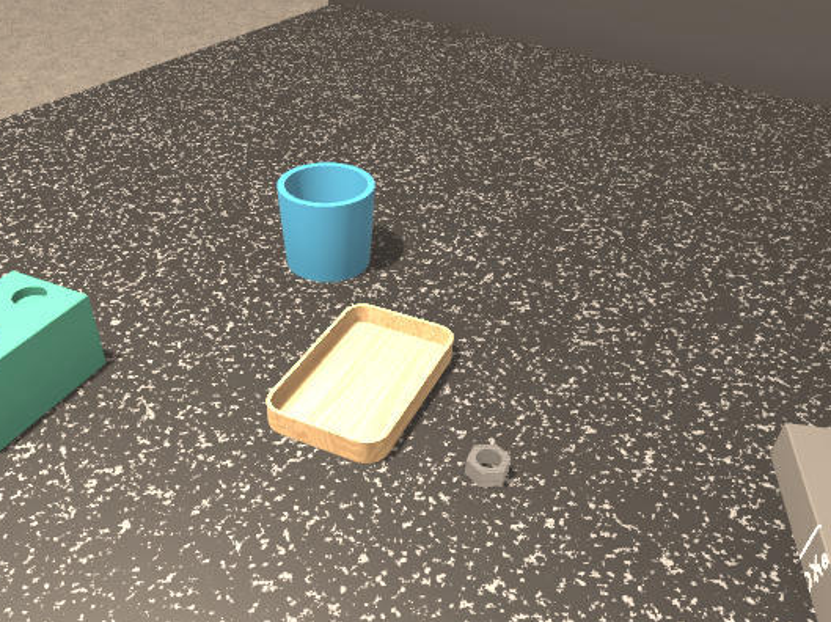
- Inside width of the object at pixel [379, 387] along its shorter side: 2.6 inches
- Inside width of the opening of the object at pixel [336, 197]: 2.1 inches
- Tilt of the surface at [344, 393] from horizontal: 0 deg
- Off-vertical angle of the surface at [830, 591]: 1 deg
